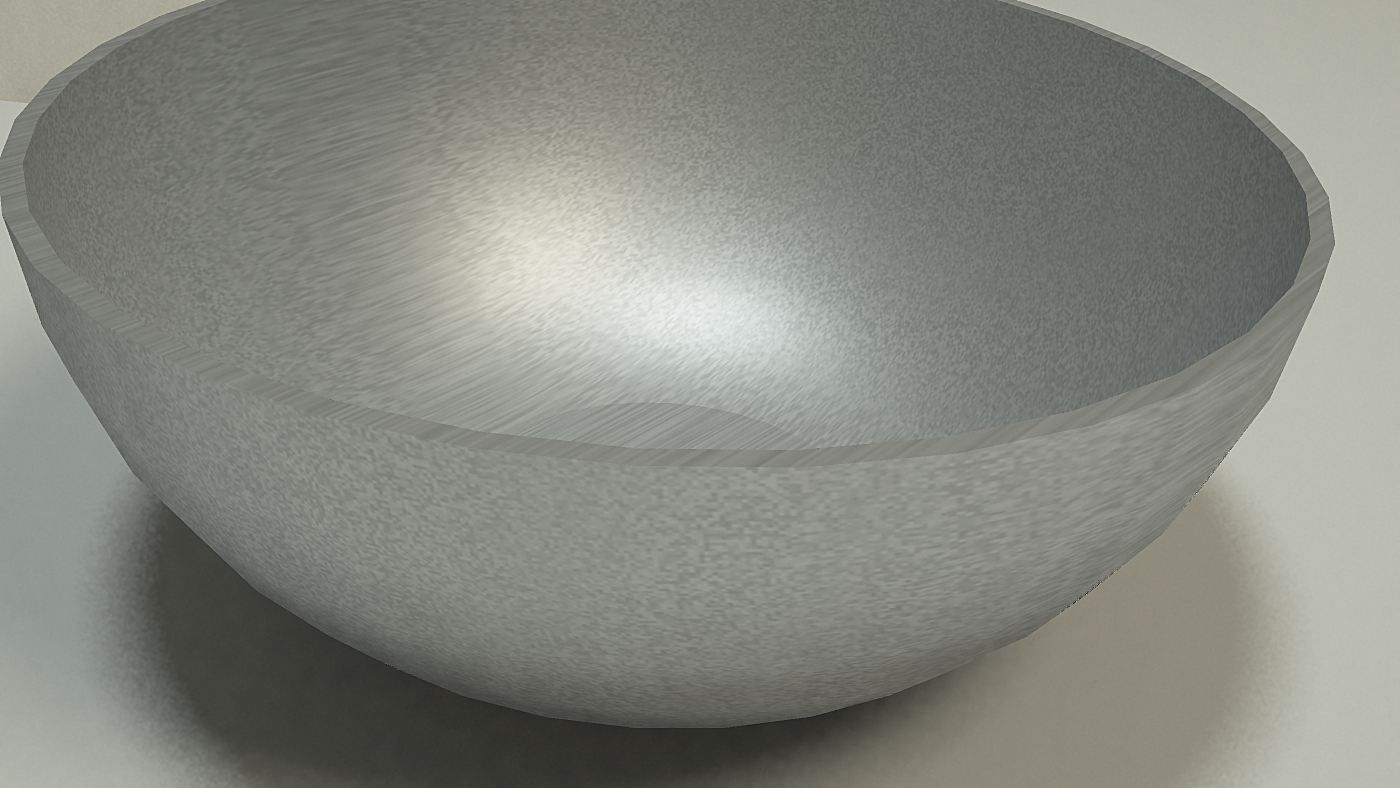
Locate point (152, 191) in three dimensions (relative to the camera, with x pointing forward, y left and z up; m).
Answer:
(0.242, 0.087, 0.032)

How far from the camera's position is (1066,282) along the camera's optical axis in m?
0.269

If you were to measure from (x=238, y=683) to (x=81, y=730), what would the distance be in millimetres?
22

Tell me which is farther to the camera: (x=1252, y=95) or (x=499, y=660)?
(x=1252, y=95)

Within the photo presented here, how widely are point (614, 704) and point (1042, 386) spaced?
0.381 ft

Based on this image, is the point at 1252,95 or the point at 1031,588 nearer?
the point at 1031,588

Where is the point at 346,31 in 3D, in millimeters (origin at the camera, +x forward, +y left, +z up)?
(278, 64, 66)

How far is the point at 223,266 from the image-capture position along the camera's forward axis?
255 mm

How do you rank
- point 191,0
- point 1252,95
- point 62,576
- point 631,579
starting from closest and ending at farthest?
point 631,579 → point 62,576 → point 191,0 → point 1252,95

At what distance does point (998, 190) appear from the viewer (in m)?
0.284

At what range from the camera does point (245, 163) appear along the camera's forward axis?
264mm

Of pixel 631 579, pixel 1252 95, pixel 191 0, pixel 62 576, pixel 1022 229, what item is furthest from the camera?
pixel 1252 95

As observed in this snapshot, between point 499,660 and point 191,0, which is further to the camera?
point 191,0

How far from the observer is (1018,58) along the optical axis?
10.98 inches

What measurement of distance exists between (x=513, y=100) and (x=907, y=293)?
8.6 cm

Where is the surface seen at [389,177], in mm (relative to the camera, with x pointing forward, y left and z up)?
(287, 58, 41)

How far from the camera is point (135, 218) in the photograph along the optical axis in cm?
23.6

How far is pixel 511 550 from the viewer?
0.152 metres

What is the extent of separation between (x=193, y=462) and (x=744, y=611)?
0.202ft

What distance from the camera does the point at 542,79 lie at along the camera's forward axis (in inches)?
11.83

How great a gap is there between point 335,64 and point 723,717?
0.153m

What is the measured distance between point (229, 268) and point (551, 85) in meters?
0.078

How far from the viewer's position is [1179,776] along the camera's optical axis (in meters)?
0.217
